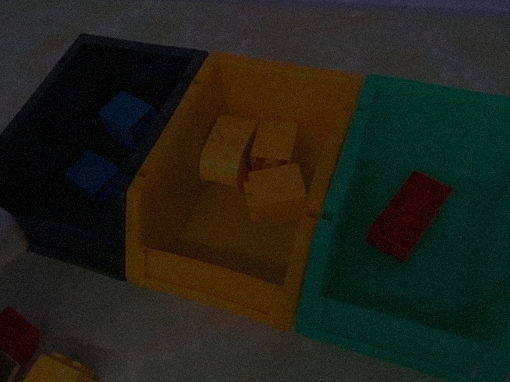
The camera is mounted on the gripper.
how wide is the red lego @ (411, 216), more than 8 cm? nope
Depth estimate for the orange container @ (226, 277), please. I'd estimate 29.5 cm.
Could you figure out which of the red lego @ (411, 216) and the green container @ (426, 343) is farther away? The more distant is the red lego.
